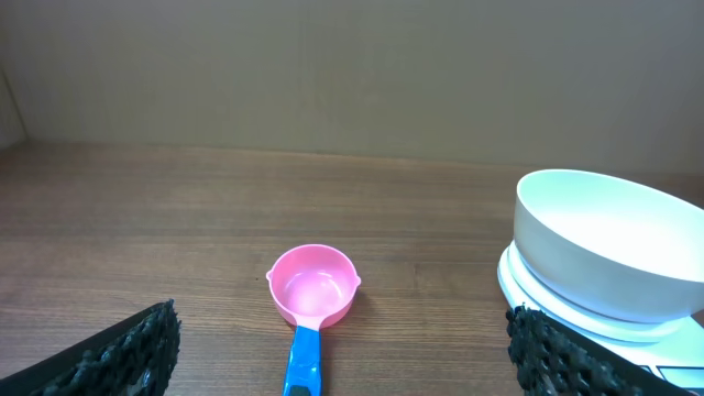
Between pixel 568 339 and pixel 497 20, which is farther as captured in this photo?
pixel 497 20

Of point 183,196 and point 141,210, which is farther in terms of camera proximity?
point 183,196

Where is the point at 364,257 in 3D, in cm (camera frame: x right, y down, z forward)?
(1.2, 6.3, 38.3)

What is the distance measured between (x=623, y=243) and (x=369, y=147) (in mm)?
384

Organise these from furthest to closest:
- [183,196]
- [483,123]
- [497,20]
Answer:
[483,123] → [497,20] → [183,196]

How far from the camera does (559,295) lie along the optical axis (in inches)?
11.41

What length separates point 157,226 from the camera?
40.7 centimetres

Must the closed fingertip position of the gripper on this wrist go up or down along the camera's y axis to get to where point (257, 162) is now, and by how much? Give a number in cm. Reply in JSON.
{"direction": "up", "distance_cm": 9.3}

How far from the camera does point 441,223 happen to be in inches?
17.79

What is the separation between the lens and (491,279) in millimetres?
367

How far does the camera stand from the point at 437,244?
414 millimetres

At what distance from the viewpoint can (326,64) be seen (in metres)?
0.55

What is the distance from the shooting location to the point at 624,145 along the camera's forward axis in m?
0.62

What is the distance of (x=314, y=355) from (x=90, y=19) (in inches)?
22.88

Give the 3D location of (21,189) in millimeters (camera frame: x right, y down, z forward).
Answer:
(-428, -12, 455)

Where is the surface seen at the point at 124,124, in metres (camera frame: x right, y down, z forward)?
(-0.385, -0.125, 0.595)

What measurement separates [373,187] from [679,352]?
0.36m

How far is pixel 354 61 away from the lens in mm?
550

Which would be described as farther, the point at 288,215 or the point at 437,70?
the point at 437,70

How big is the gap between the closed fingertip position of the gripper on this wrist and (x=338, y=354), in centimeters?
20.4

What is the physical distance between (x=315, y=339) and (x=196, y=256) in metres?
0.18

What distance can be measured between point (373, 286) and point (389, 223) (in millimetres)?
114

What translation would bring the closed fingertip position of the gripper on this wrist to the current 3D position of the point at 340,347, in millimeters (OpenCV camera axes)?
(-9, 85, 190)

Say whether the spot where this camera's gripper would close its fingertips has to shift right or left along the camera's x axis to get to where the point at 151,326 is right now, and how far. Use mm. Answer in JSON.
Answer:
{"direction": "left", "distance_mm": 45}

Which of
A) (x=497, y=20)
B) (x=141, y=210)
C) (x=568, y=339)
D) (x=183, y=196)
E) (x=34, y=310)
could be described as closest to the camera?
(x=568, y=339)

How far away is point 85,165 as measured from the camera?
524 millimetres

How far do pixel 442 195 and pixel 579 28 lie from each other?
1.064 feet
